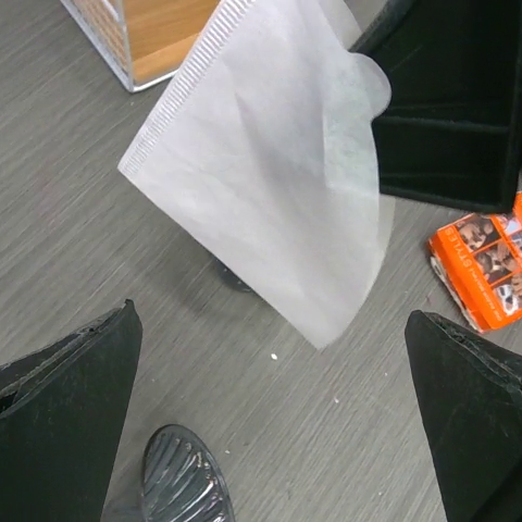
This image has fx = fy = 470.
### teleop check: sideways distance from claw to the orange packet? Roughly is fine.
It's 21 cm to the right.

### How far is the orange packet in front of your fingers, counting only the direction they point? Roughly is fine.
19 cm in the pointing direction.

